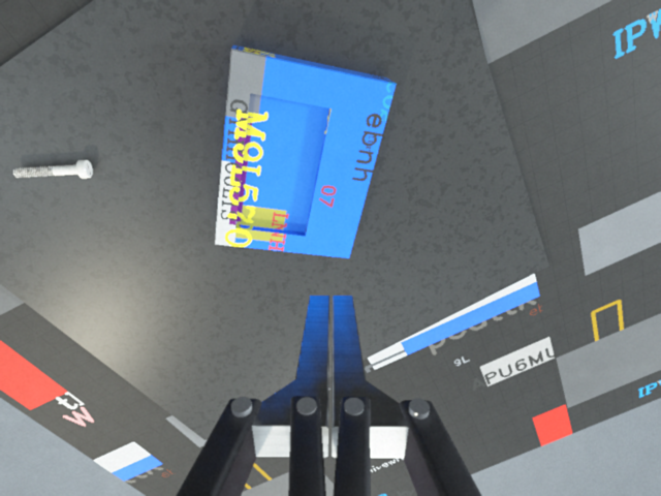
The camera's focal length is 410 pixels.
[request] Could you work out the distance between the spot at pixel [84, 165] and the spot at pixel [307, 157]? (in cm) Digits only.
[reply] 9
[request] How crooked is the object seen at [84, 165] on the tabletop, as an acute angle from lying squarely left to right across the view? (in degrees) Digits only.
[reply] 1
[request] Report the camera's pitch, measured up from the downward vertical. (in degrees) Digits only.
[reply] 32
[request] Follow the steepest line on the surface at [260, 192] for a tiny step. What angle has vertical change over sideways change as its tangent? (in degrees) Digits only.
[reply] 0
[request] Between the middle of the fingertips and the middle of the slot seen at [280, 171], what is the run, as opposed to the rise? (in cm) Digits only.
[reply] 3
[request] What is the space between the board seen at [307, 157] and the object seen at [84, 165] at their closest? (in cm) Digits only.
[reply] 5
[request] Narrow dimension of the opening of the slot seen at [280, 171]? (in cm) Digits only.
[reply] 3
